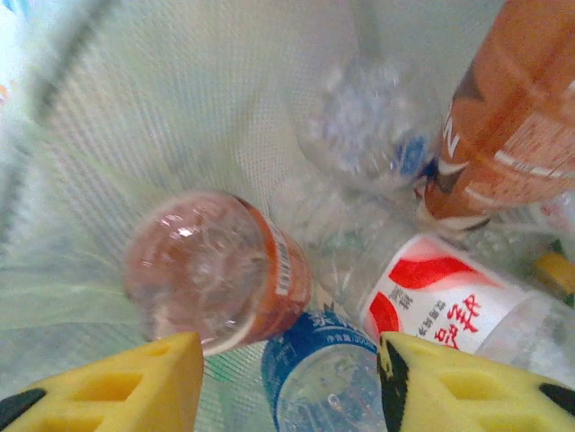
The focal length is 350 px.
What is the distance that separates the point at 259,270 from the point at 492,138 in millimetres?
92

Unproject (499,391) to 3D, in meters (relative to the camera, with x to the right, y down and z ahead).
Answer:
(0.040, 0.032, 0.065)

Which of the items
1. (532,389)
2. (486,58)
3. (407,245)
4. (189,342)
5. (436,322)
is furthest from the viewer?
(407,245)

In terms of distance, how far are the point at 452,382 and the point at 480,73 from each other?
10.1 cm

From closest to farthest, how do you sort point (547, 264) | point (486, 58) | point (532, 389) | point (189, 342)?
point (532, 389)
point (189, 342)
point (486, 58)
point (547, 264)

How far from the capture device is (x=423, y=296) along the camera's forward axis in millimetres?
144

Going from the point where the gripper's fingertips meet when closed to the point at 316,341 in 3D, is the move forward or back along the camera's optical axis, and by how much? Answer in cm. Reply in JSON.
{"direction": "forward", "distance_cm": 7.3}

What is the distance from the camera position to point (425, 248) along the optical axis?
158 millimetres

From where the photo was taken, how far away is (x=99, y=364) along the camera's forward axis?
0.07 meters

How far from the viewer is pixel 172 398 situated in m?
0.07

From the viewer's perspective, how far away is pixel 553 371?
4.81 inches

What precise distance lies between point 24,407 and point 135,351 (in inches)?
0.89

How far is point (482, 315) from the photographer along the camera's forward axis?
5.10 inches

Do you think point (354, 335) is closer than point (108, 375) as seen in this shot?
No

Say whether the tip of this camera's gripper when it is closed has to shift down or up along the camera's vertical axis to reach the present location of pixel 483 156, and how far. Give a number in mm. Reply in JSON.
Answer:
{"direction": "up", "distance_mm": 58}

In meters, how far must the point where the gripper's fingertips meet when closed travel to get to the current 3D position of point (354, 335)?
0.09

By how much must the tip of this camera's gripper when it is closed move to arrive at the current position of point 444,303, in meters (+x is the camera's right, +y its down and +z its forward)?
(0.062, -0.001, 0.046)

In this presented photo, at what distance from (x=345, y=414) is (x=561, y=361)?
3.47 inches

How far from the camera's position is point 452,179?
15.5 cm

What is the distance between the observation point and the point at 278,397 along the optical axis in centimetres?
15.7

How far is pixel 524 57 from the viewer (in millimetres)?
99

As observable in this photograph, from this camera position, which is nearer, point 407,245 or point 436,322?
point 436,322

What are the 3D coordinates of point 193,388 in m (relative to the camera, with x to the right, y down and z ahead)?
(-0.022, 0.042, 0.086)

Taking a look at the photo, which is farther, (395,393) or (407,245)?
(407,245)

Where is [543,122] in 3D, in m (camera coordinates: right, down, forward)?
(0.077, -0.028, 0.103)

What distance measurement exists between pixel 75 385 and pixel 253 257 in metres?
0.06

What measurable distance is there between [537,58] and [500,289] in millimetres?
82
